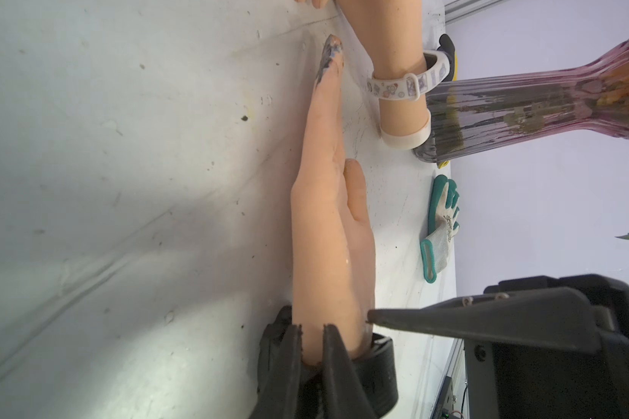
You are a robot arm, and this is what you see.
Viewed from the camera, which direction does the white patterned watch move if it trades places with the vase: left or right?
right
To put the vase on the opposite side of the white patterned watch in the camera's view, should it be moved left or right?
left
